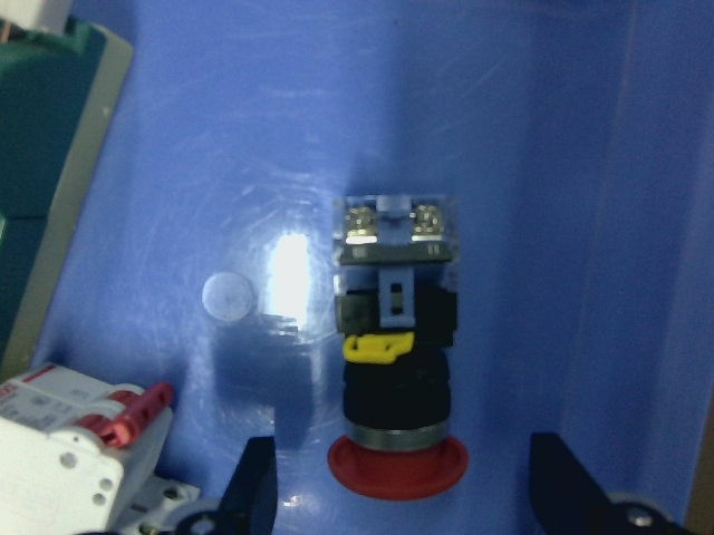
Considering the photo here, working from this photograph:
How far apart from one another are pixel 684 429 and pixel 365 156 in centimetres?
13.2

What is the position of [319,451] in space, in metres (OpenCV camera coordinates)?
(-0.013, 0.058, 0.164)

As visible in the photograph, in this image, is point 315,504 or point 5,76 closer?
point 5,76

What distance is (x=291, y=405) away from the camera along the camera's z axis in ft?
0.532

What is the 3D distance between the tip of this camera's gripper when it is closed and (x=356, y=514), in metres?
0.026

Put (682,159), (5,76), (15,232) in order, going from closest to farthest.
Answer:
(5,76), (15,232), (682,159)

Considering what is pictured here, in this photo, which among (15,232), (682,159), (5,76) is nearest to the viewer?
(5,76)

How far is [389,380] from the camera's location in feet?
0.427

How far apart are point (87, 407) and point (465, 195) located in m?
0.123

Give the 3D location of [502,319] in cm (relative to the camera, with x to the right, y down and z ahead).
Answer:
(4.3, 1.5, 15.7)

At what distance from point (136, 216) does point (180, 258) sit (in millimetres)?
17

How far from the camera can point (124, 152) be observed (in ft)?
0.496

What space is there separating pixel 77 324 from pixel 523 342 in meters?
0.136

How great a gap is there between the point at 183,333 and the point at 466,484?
0.331 feet

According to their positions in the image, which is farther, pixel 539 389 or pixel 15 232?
pixel 539 389

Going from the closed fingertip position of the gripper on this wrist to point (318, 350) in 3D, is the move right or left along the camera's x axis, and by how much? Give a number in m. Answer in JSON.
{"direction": "left", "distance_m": 0.025}

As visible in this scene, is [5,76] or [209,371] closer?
[5,76]

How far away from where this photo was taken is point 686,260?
0.155 m

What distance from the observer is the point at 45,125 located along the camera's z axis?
12.5 cm

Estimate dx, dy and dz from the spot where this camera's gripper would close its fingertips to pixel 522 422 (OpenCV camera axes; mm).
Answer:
(38, -9, 1)

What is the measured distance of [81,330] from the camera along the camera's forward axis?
158 mm

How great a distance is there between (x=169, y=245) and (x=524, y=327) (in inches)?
4.33

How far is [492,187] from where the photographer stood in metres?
0.152

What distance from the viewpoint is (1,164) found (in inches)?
4.61

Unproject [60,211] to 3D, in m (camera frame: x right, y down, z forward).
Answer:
(-0.083, -0.016, 0.144)

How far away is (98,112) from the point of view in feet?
0.467

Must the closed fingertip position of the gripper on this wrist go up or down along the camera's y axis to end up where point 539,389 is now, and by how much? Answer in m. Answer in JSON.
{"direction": "up", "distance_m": 0.020}
